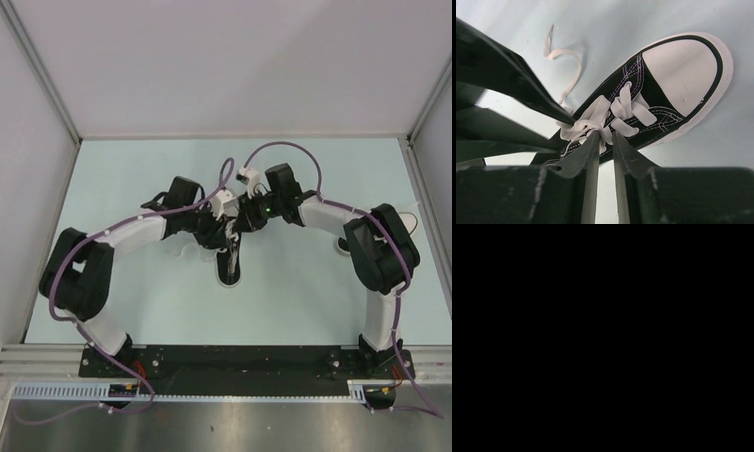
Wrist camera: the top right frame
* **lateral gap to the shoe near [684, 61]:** right by 0.061 m
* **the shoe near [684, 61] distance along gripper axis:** 0.038 m
